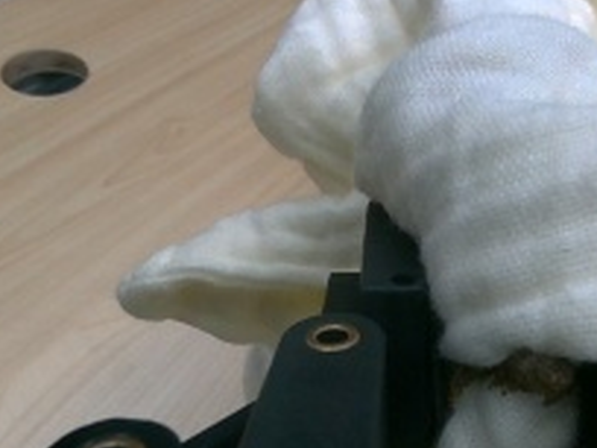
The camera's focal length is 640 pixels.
In terms of distance to the camera, between the point at (92, 361) and the point at (457, 341) the larger belongs to the point at (92, 361).
The point at (109, 156) is at a depth of 394mm.
In this photo, of the point at (519, 431) and the point at (179, 42), the more distant one is the point at (179, 42).
Measured point to point, the point at (194, 352) and the point at (510, 83) are 256mm apart.
In this image, the depth of the point at (510, 83) is roughly 78mm.
The point at (194, 352) is at a depth of 310mm.
